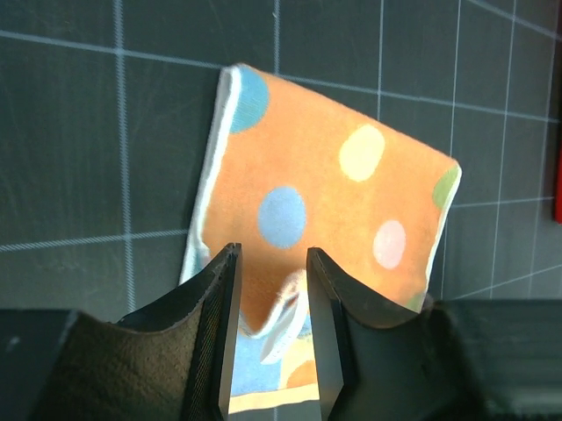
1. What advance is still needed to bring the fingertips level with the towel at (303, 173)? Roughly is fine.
Estimated 108 mm.
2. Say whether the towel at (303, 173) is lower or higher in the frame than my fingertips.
In the frame, the towel at (303, 173) appears higher than the fingertips.
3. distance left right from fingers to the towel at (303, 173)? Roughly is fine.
It's 21 mm to the right.
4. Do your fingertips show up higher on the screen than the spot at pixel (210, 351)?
Yes.
